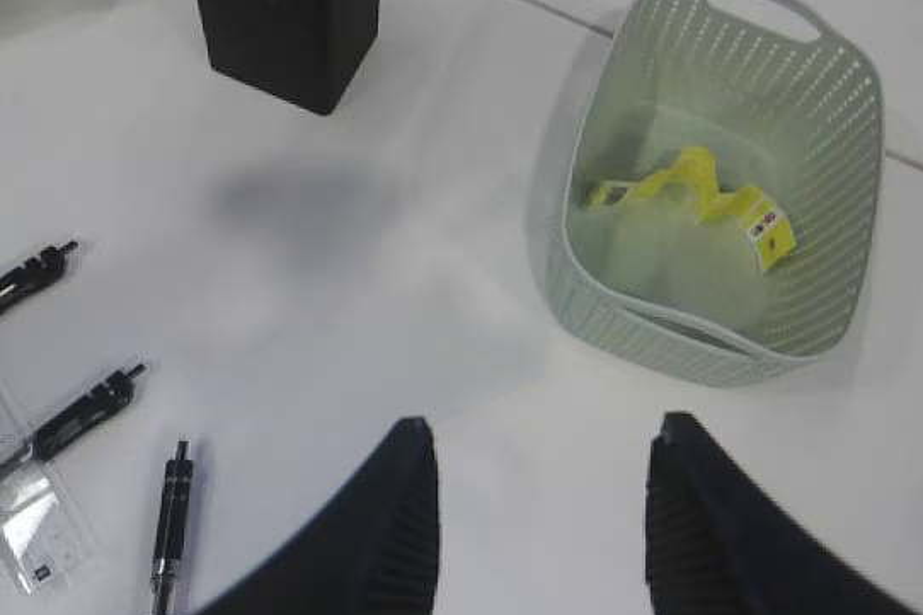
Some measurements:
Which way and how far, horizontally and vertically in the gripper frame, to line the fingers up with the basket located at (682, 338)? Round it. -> Move 7cm right and 12cm down.
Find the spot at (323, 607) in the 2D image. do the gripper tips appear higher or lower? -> The gripper tips are higher in the 2D image.
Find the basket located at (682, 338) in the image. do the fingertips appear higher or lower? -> The fingertips are lower in the image.
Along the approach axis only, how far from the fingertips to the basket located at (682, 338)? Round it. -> Something like 23cm.
